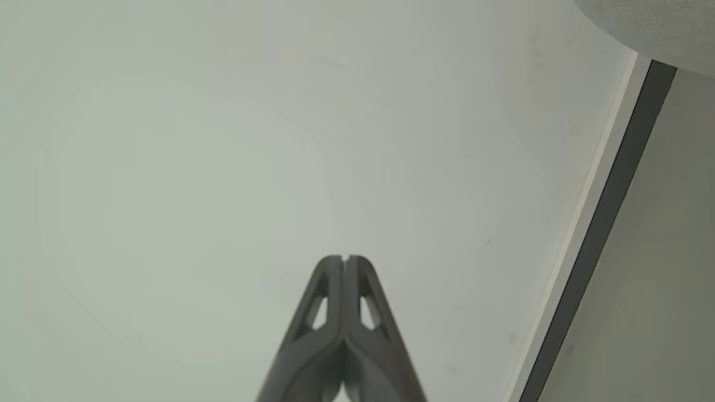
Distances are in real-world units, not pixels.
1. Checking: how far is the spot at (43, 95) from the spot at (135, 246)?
0.238 metres.
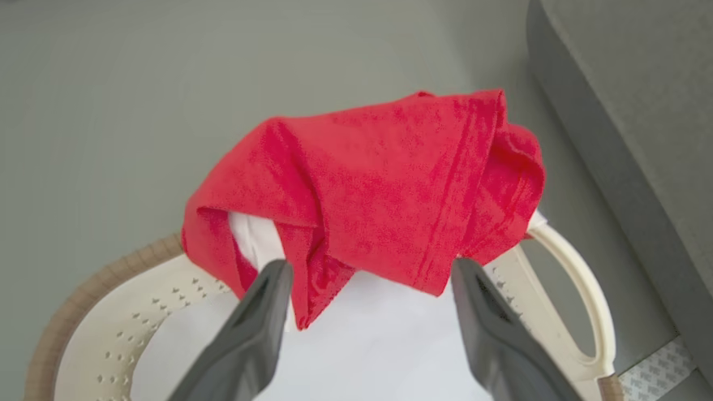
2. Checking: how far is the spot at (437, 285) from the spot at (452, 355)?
0.104 metres.
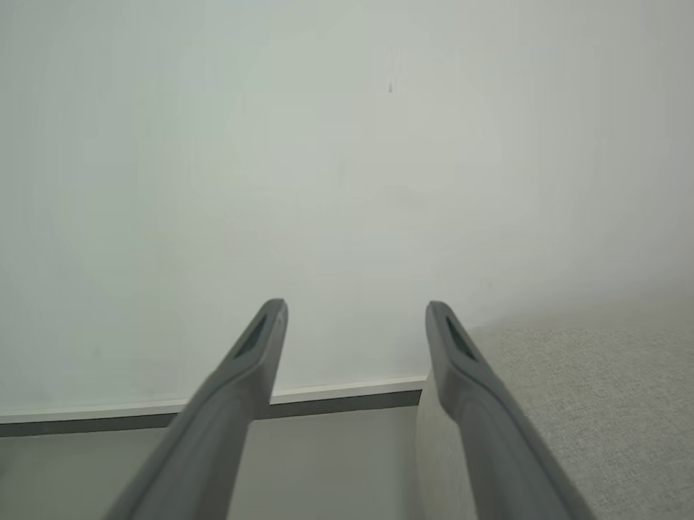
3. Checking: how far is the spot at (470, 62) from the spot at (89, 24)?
0.521 metres.
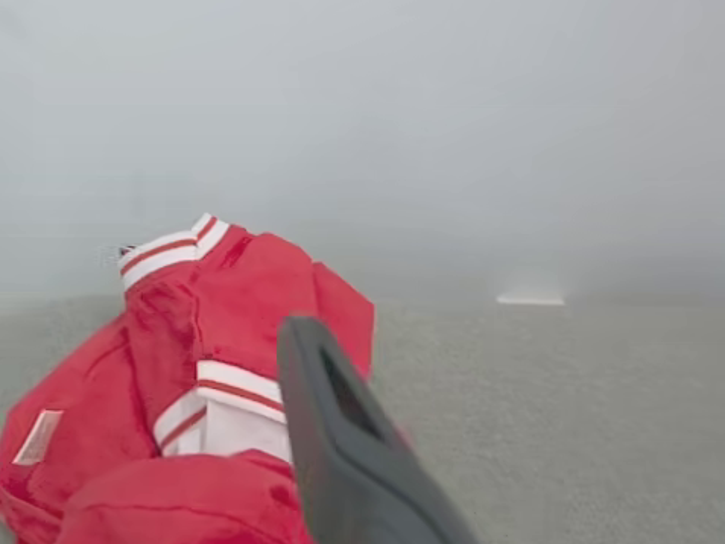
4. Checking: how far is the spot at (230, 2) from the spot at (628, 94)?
0.328 metres.
